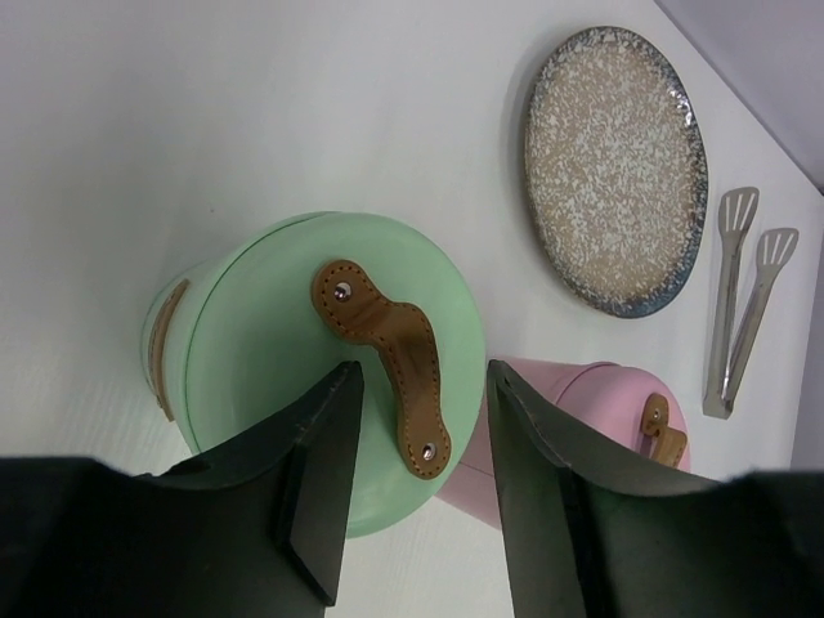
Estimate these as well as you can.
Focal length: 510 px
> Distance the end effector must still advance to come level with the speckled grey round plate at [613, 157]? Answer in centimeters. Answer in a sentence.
Depth-wise, along the approach, the speckled grey round plate at [613, 157] lies in front of the fingers by 34.1cm.
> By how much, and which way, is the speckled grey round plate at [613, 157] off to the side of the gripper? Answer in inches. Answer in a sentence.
To be in line with the speckled grey round plate at [613, 157], the fingertips should slide 7.2in to the right.
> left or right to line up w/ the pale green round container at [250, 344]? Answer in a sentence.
Relative to the gripper, the pale green round container at [250, 344] is on the left.
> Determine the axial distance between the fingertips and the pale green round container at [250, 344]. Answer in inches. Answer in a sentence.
Counting only the direction the gripper points, the pale green round container at [250, 344] is ahead of the jaw tips by 0.3in.
